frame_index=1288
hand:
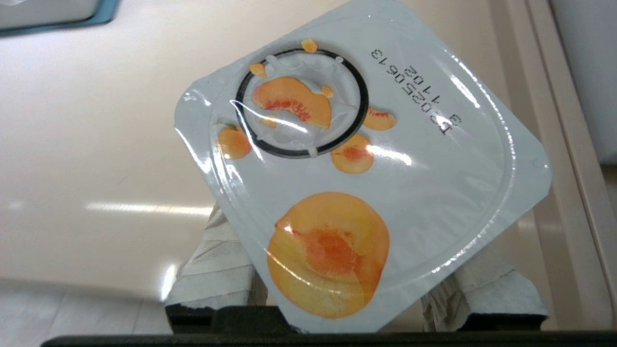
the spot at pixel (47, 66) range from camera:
37.4 centimetres.
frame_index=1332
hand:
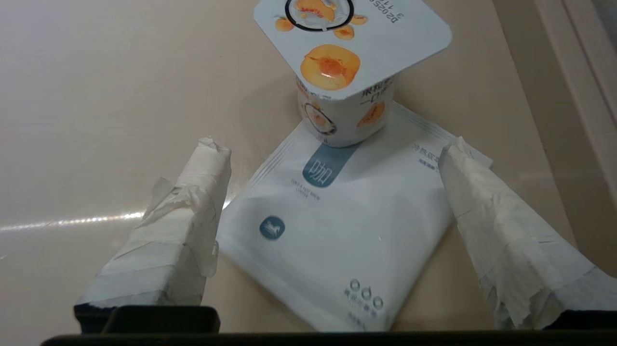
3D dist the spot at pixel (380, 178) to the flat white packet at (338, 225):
3.1 centimetres.
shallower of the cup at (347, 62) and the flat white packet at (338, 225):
The cup.
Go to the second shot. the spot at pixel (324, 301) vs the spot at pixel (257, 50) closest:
The spot at pixel (324, 301).
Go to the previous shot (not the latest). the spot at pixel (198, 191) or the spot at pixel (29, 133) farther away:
The spot at pixel (29, 133).
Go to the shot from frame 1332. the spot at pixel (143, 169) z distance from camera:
16.3 centimetres.
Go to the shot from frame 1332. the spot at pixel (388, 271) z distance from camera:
13.7 centimetres.
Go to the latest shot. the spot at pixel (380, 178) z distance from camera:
15.2 centimetres.
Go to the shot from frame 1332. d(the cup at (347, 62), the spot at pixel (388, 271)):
8.8 centimetres.
